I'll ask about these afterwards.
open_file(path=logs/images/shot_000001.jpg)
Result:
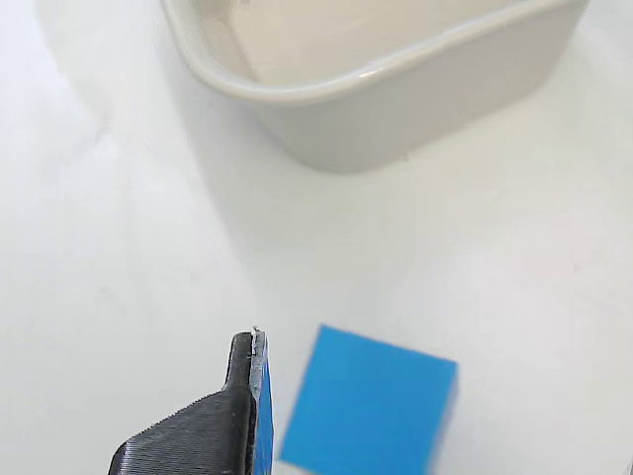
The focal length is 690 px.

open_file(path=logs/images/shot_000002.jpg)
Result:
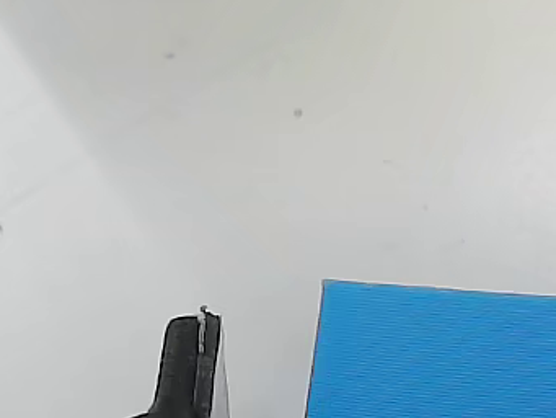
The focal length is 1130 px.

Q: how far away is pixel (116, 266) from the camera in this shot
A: 17.3 centimeters
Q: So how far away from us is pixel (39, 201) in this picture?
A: 18.0 centimeters
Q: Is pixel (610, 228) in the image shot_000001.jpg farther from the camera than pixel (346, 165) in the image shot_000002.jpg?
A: yes
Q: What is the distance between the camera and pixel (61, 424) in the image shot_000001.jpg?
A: 28.3 centimeters
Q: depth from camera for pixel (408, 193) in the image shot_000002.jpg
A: 16.4 centimeters
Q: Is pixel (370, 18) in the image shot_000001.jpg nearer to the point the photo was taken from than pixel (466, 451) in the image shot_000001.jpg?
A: no
